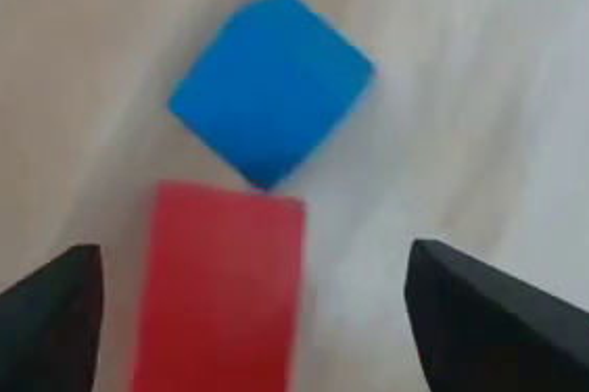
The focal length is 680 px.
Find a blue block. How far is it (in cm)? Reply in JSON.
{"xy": [274, 82], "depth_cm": 14.7}
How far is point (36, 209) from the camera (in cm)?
14.2
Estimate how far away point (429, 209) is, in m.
0.150
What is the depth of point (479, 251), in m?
0.148
